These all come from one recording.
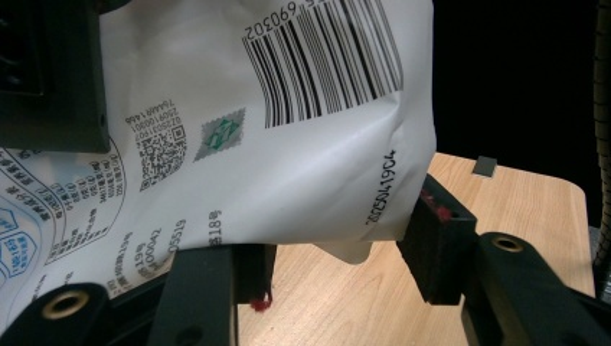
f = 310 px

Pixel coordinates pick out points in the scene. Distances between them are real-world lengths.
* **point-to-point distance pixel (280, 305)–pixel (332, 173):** 19.3 cm
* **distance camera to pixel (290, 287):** 24.0 cm
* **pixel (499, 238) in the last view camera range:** 7.0 cm
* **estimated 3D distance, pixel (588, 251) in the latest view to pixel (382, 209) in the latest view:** 28.2 cm
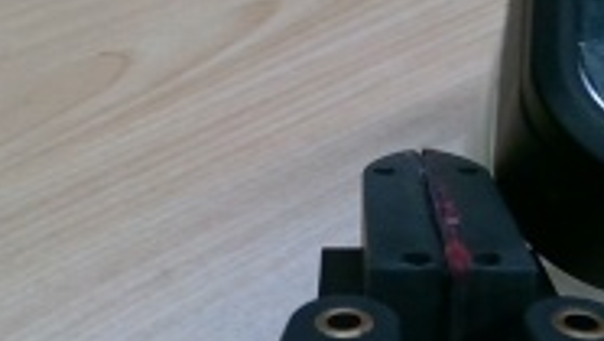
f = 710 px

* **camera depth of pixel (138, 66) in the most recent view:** 20.3 cm
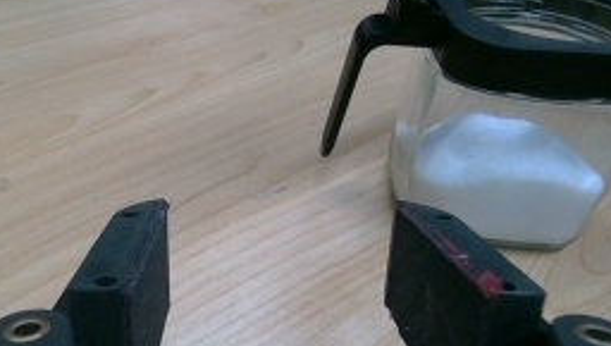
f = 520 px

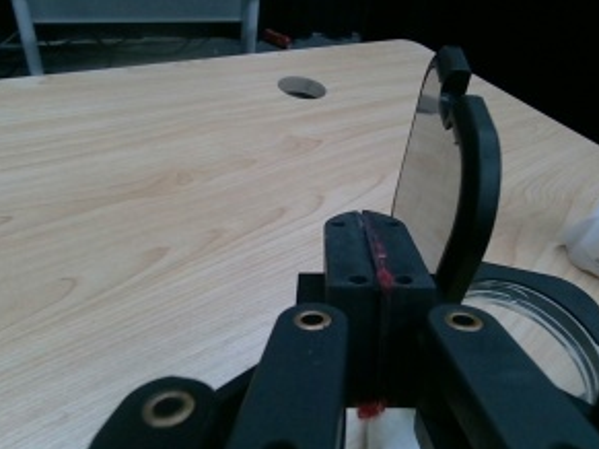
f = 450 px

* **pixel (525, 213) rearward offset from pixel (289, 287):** 9.4 cm
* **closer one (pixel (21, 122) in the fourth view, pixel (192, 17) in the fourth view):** pixel (21, 122) in the fourth view
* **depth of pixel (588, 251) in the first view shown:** 24.9 cm
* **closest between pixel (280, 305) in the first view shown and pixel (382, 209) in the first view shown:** pixel (382, 209) in the first view shown
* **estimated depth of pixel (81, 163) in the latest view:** 31.1 cm
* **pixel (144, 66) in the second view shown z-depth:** 20.3 cm
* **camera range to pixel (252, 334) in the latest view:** 23.2 cm
